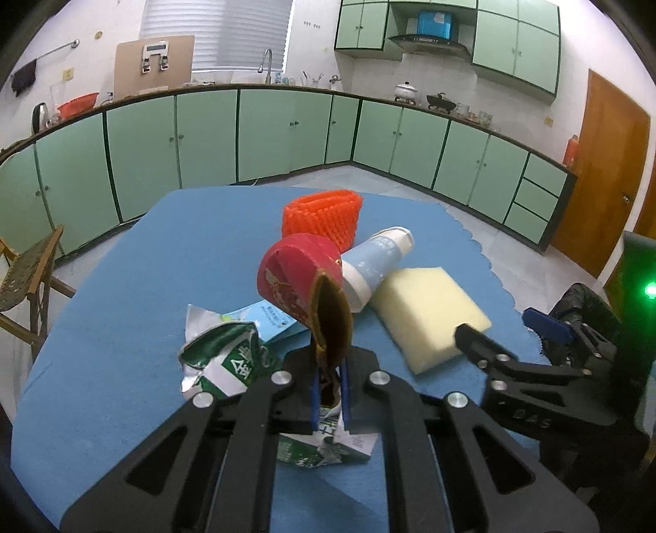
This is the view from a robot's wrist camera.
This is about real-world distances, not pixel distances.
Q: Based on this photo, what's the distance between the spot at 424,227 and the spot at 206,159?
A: It's about 59 inches.
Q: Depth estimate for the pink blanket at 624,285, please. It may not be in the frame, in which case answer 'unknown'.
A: unknown
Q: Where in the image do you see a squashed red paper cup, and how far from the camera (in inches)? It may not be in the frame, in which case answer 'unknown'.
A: 299,283, 3 inches
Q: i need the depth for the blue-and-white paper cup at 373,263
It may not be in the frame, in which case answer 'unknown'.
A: It's 8 inches away.
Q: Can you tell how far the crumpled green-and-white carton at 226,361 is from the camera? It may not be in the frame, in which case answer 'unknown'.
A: Maybe 5 inches.
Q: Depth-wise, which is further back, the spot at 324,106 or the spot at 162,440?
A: The farther one is the spot at 324,106.
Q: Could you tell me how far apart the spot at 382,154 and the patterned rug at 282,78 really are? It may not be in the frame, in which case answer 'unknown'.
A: unknown
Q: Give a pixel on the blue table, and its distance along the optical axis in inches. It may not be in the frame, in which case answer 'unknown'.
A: 123,295, 8 inches
